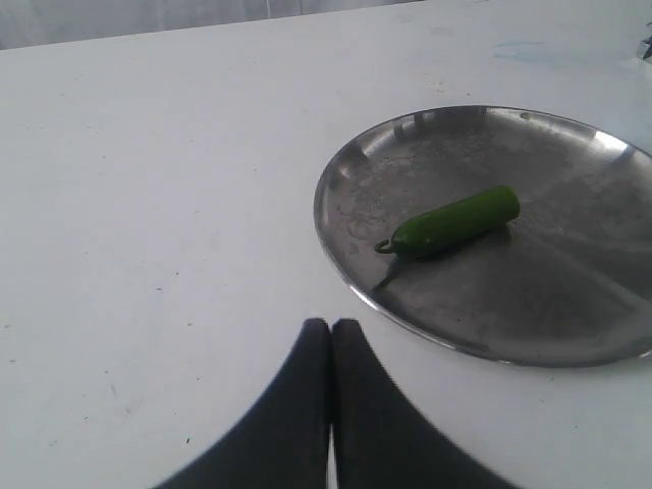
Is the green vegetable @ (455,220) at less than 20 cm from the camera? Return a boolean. false
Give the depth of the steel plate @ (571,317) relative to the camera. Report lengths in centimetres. 27.5
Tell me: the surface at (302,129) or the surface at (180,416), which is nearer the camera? surface at (180,416)
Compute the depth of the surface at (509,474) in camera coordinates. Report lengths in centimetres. 21.5
